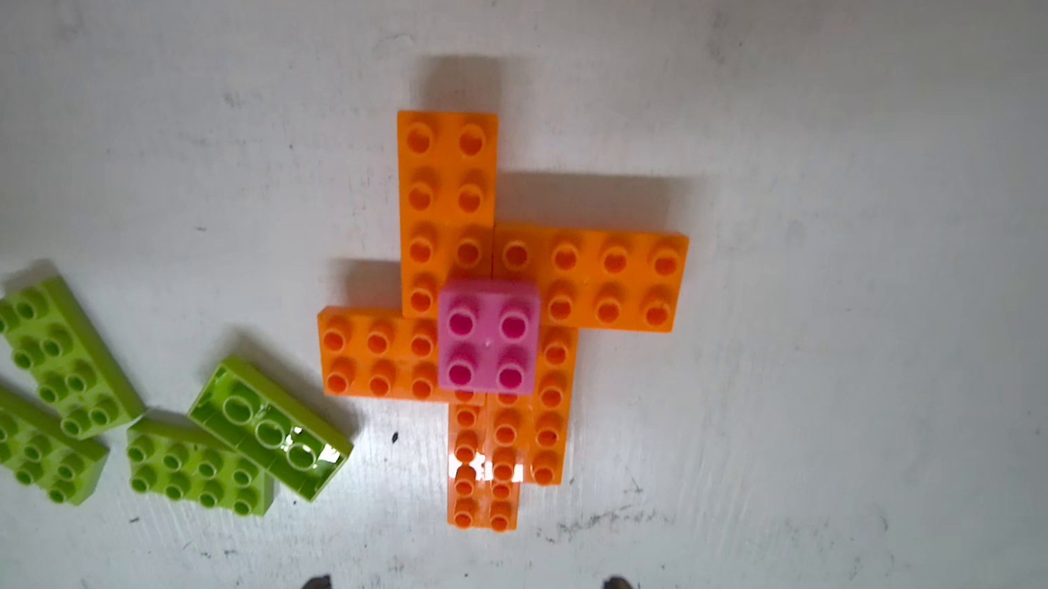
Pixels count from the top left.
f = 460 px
Operator: Would the pink brick go between two walls 7.1 centimetres apart?
Robot: yes
Operator: Estimate the real-world distance between the orange bricks at (448, 195) and the pink brick at (489, 347).
Robot: roughly 4.8 centimetres
Operator: From where this photo was taken, how far away is the pink brick?
Robot: roughly 14.8 centimetres
